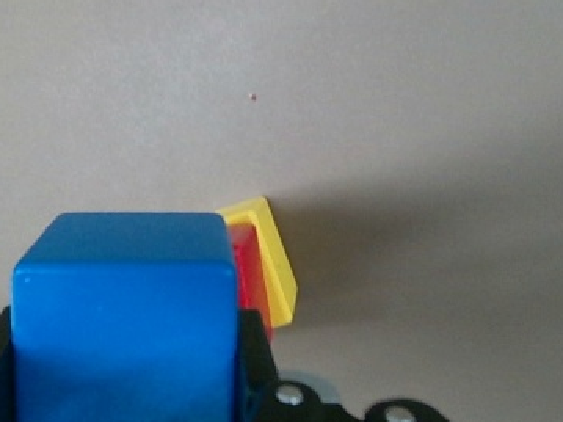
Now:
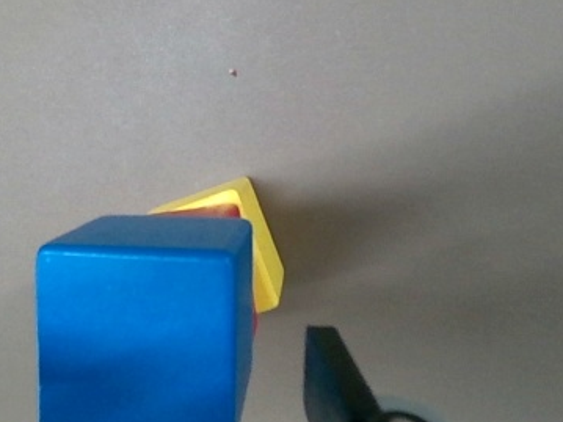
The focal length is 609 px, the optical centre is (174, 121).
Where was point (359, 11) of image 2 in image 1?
[375, 41]
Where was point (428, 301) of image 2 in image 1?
[437, 321]
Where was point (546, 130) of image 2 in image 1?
[553, 160]
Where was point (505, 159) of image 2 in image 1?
[513, 186]
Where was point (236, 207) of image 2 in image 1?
[252, 227]
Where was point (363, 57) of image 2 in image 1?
[377, 85]
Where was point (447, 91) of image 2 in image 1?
[458, 120]
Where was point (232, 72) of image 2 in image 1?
[252, 97]
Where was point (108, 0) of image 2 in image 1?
[135, 25]
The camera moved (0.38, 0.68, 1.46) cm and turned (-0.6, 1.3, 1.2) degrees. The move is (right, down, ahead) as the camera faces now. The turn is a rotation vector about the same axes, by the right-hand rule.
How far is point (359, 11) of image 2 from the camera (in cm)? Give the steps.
Match in image 1: (375, 41)
Lens distortion: small
Without the rotation = (375, 41) rotated by (0.6, -1.3, -1.2) degrees = (358, 31)
Parallax in y = 31 − 11 = 20 px
Pixels from centre = 31 − 121 = -90 px
Depth = (focal length × move down − pixels from centre × move ahead) ÷ parallax = (609 × 0.68 − (-90) × 1.46) ÷ 20 = (414.12 − (-131.4)) ÷ 20 = 545.52 ÷ 20 = 27.3 cm
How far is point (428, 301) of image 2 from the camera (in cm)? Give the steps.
Match in image 1: (437, 321)
Lens distortion: small
Without the rotation = (437, 321) rotated by (0.6, -1.3, -1.2) degrees = (424, 307)
Parallax in y = 307 − 301 = 6 px, too small to triangulate
Estimated depth ≈ 27.0 cm
